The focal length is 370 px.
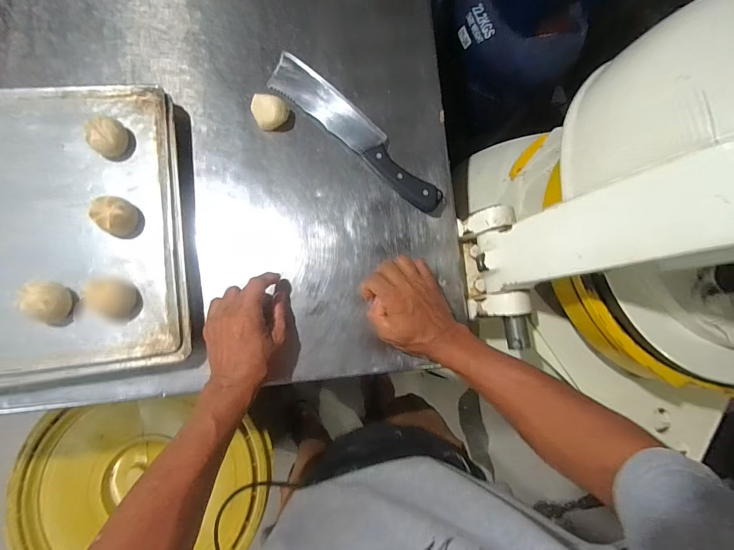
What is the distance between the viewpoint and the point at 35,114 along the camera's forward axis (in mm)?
436

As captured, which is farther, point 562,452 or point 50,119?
point 50,119

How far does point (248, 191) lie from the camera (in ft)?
1.60

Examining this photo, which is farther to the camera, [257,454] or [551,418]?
[257,454]

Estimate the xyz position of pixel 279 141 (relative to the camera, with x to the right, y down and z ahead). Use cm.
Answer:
(-12.1, -18.5, 50.9)

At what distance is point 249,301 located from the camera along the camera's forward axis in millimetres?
414

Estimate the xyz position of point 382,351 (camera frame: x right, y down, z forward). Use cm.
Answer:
(2.1, 10.1, 49.0)

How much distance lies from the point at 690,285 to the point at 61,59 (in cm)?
81.6

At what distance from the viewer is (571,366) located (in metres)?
0.54

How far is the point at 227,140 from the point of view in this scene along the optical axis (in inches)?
19.44

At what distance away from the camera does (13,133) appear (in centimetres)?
42.9

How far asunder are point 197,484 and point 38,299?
10.03 inches

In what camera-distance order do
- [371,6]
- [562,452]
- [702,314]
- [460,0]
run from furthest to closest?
[460,0]
[371,6]
[702,314]
[562,452]

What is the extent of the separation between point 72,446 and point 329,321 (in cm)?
59.7

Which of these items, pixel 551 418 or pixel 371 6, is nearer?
pixel 551 418

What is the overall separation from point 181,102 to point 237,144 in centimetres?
9.2

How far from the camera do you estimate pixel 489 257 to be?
19.21 inches

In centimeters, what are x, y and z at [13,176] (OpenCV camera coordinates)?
(-40.9, -11.4, 42.7)

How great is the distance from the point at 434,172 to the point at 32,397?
0.57 m

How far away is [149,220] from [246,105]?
20.4 cm

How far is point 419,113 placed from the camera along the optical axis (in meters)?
0.55

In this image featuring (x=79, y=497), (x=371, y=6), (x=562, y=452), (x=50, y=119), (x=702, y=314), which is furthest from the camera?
(x=79, y=497)

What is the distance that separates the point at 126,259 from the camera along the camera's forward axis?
43.1 cm
